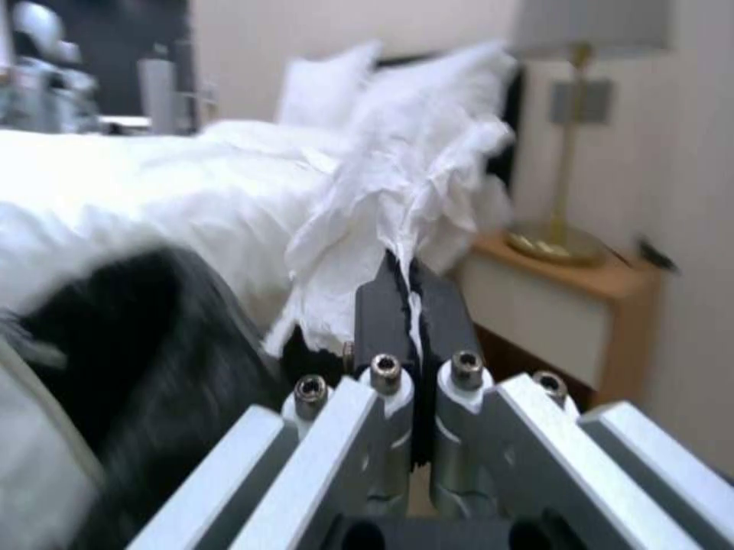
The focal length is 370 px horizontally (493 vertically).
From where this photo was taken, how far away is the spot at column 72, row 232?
~539 millimetres

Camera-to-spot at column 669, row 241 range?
~962 millimetres

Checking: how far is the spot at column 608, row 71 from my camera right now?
~1032 millimetres

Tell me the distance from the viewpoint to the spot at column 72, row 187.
~609 millimetres

